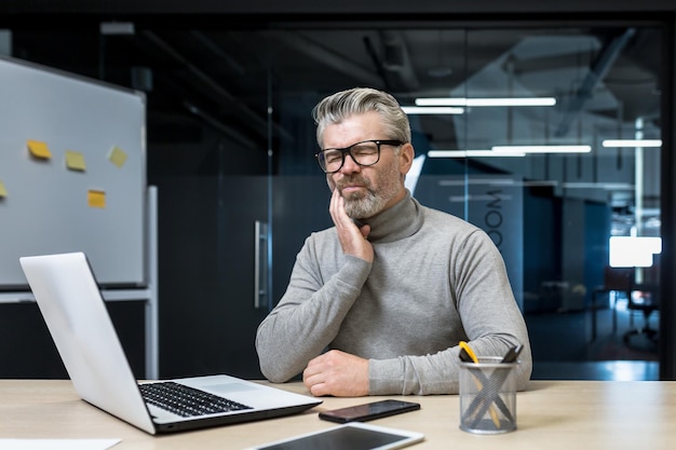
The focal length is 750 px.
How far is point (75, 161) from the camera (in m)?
3.262
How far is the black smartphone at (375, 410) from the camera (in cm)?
122.3
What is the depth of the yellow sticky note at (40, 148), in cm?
311.3
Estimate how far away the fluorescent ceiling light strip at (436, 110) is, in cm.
387.5
